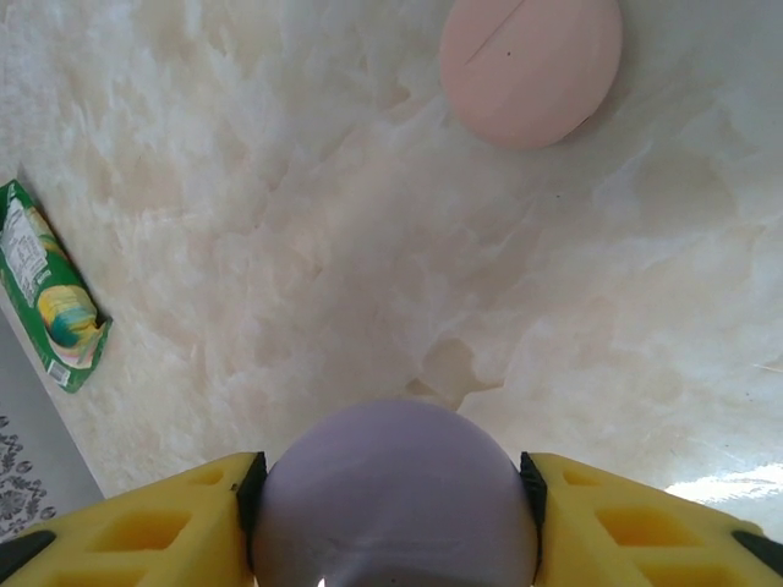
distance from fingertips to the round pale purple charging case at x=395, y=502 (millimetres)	18
